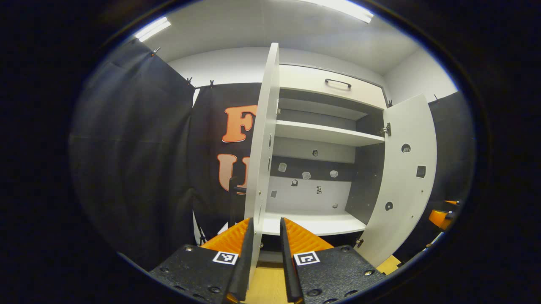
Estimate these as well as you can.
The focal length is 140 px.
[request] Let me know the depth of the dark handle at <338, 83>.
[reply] Approx. 43cm.
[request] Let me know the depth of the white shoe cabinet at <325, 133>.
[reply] Approx. 47cm.
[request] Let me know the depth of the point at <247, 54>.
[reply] Approx. 106cm.
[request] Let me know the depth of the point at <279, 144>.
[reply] Approx. 70cm.
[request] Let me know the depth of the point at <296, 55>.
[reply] Approx. 103cm.
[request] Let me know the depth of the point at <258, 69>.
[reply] Approx. 103cm.
